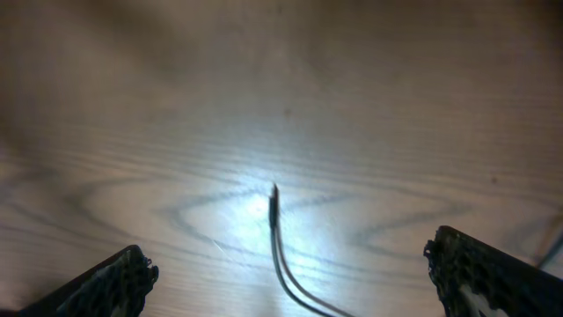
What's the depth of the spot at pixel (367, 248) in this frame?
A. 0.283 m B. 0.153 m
A. 0.283 m
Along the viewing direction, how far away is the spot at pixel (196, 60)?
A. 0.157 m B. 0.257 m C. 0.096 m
B. 0.257 m
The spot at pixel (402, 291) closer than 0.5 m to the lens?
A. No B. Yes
B. Yes
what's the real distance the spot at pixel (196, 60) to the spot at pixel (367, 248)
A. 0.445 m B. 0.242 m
B. 0.242 m
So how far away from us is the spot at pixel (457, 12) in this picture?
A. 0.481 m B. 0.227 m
B. 0.227 m
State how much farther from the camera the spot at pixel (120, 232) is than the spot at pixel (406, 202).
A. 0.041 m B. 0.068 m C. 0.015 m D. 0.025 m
A. 0.041 m
